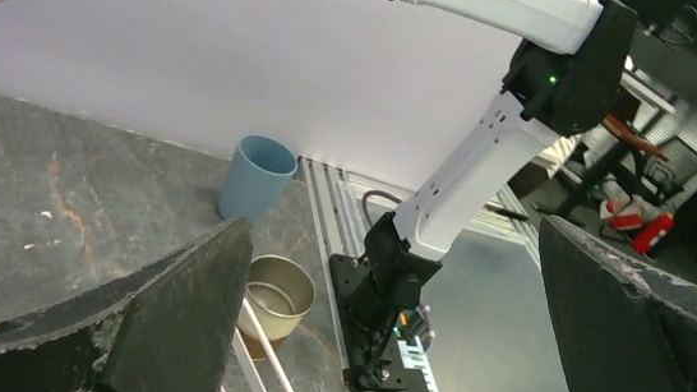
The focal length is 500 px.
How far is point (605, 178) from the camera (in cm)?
396.1
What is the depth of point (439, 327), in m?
0.70
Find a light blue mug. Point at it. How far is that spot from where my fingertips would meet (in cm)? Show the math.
Where the fingertips would meet: at (391, 224), depth ≈ 14.9 cm
Light blue mug: at (262, 167), depth ≈ 65.0 cm
Forward = object depth - fingertip depth = 65.0 - 14.9 = 50.1 cm
Right of the fingertips ≈ -17.7 cm
Down from the fingertips ≈ -0.9 cm
Straight-line distance = √(forward² + right² + down²) = √(50.1² + (-17.7)² + (-0.9)²) = 53.1 cm
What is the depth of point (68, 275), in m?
0.47
